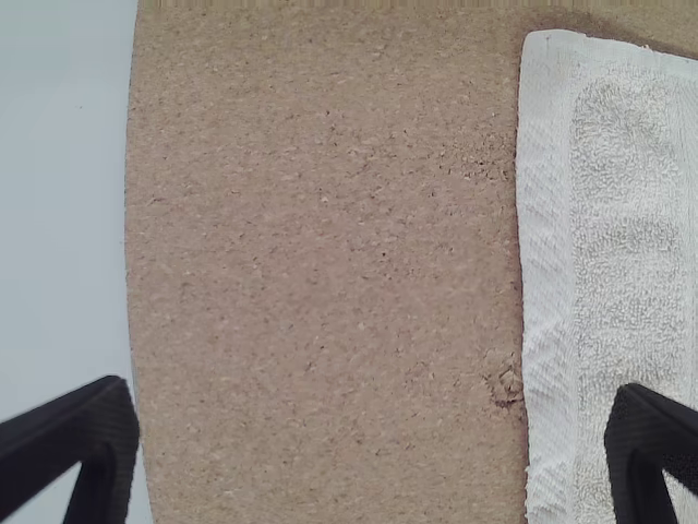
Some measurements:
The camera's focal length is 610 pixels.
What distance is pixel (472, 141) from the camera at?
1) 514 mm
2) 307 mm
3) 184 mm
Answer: 3)
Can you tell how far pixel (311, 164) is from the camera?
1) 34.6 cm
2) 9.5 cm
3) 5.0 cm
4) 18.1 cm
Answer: 4)
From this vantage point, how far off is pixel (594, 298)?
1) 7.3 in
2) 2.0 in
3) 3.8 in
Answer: 1)
